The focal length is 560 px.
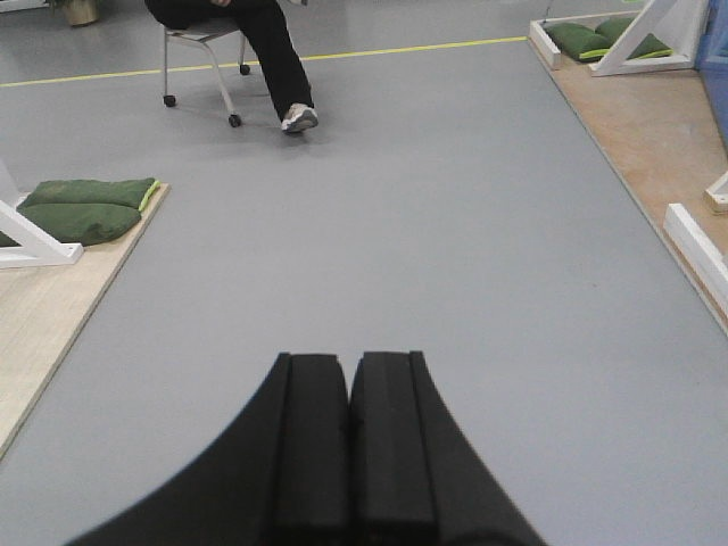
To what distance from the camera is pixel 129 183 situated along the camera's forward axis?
2029mm

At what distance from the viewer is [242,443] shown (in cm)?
10.9

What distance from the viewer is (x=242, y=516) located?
0.088m

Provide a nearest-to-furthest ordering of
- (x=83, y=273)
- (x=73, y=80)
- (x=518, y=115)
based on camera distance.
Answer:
(x=83, y=273) → (x=518, y=115) → (x=73, y=80)

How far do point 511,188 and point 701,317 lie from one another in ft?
2.326

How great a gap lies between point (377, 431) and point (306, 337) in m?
1.287

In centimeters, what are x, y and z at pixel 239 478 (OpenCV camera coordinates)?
(-1.9, 3.9, 9.8)

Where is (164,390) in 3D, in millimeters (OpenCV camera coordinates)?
(-429, 323, 1292)

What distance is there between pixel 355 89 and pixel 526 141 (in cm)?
97.3

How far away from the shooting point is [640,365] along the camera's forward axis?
1198mm

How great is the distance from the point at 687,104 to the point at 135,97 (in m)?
2.581

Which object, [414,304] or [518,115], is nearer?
[414,304]

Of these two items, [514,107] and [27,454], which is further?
[514,107]

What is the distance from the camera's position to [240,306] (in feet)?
4.944

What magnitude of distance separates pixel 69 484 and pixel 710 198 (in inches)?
68.41

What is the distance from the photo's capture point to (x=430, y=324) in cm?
136.9

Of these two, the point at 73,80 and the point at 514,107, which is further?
the point at 73,80

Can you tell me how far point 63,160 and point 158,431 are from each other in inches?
65.84

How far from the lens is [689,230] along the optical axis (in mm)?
1403

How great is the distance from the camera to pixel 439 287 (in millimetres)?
1479

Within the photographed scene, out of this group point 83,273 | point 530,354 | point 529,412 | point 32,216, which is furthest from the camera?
point 32,216

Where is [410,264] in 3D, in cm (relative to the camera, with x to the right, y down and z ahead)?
(16.2, 4.2, 157.2)

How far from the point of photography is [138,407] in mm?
1263
